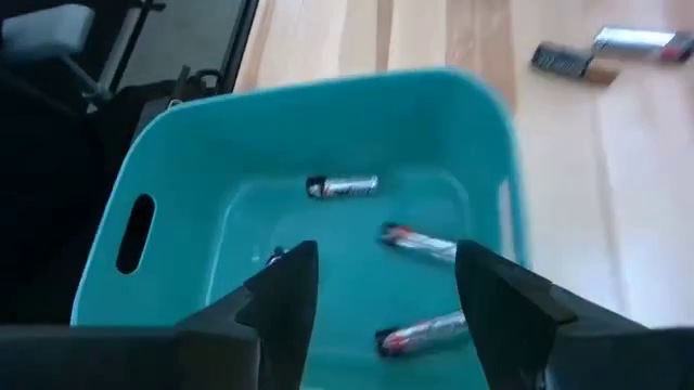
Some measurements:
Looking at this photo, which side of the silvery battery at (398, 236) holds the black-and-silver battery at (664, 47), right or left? right
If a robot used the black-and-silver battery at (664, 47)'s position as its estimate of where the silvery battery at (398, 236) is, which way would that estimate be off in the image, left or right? right
